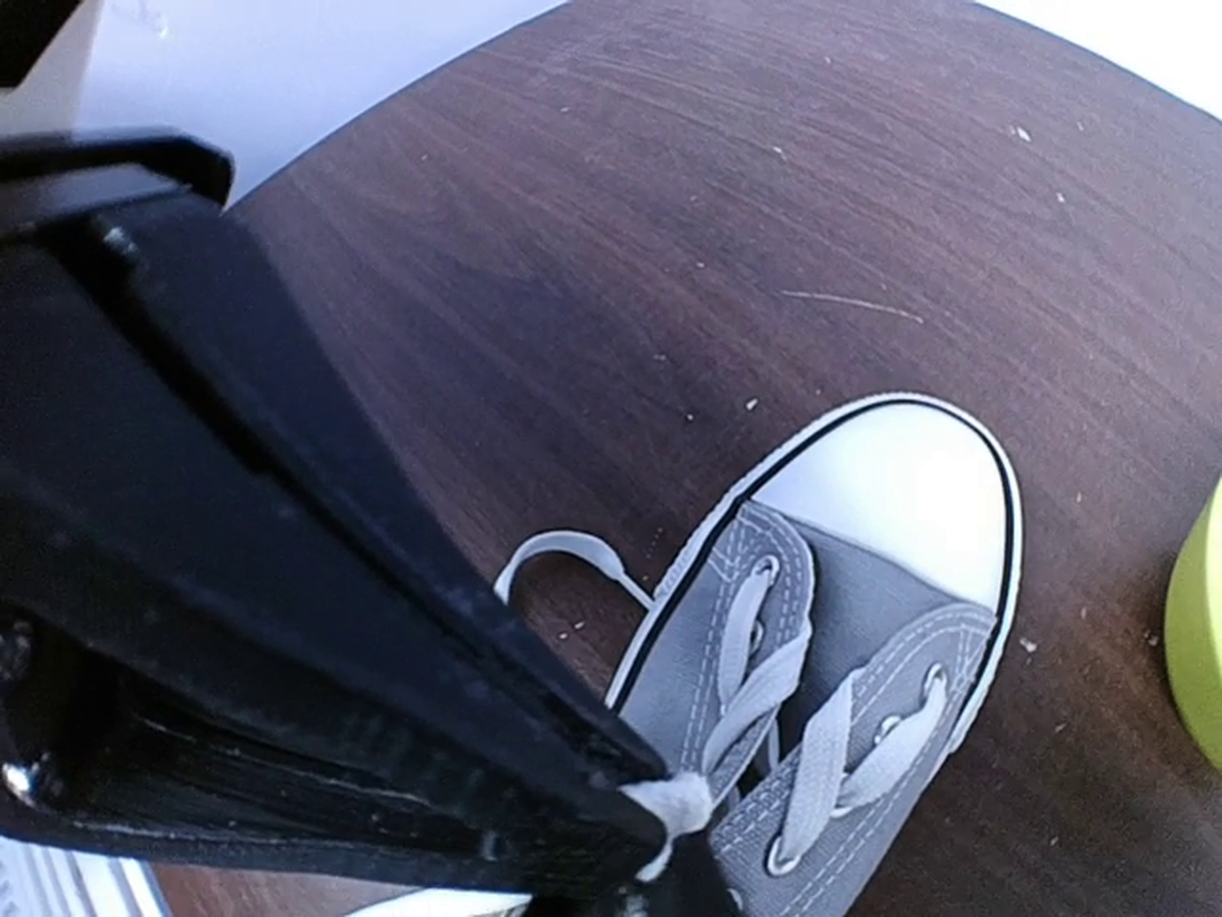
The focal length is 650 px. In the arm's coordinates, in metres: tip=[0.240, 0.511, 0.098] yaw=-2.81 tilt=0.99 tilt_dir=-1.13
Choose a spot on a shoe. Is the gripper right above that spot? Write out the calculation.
Shoe: at (808, 669)
Spot straight below the gripper: (631, 802)
Error right in the picture ≈ 0.033 m
Error up in the picture ≈ 0.027 m
Picture right, in the arm's axes = (cos(yaw), sin(yaw)) = (cos(-2.81), sin(-2.81)) = (-0.946, -0.326)
Picture up, in the arm's axes = (-sin(yaw), cos(yaw)) = (0.326, -0.946)
Move = error right × picture right + error up × picture up = 0.033 × (-0.946, -0.326) + 0.027 × (0.326, -0.946) = (-0.022, -0.036) m
Target = tip + move = (0.240, 0.511) + (-0.022, -0.036) = (0.218, 0.475) m
Distance to move = √((-0.022)² + (-0.036)²) = 0.042 m
Lined up (within 0.02 m)? 0.042 ≥ 0.02, so no
